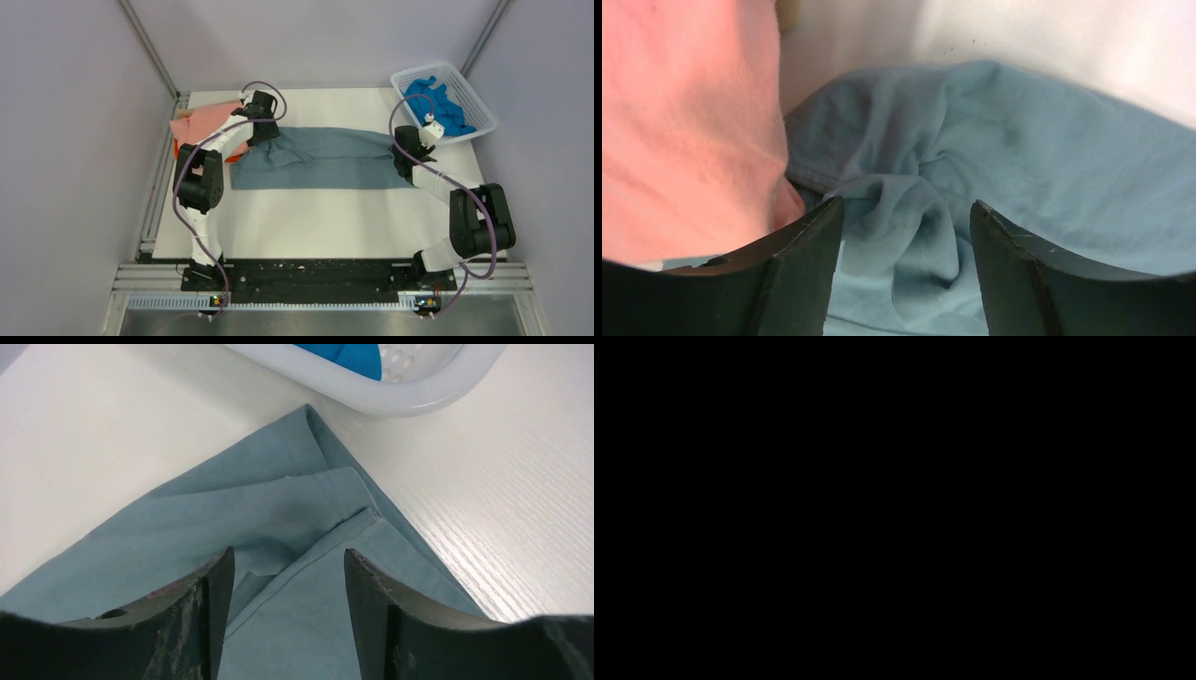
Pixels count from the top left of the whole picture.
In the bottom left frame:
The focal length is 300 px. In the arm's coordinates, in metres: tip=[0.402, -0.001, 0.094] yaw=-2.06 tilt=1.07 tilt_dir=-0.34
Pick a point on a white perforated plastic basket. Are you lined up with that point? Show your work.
White perforated plastic basket: at (406, 397)
Spot straight below the gripper: (316, 559)
Error right in the picture ≈ 0.056 m
Error up in the picture ≈ 0.059 m
Picture right, in the arm's axes = (cos(yaw), sin(yaw)) = (cos(-2.06), sin(-2.06)) = (-0.470, -0.883)
Picture up, in the arm's axes = (-sin(yaw), cos(yaw)) = (0.883, -0.470)
Move = error right · picture right + error up · picture up = 0.056 · (-0.470, -0.883) + 0.059 · (0.883, -0.470) = (0.026, -0.077) m
New position = tip + move = (0.402, -0.001) + (0.026, -0.077) = (0.428, -0.078) m
Length of the move = √(0.026² + (-0.077)²) = 0.081 m
Lined up (within 0.02 m)? 0.081 ≥ 0.02, so no
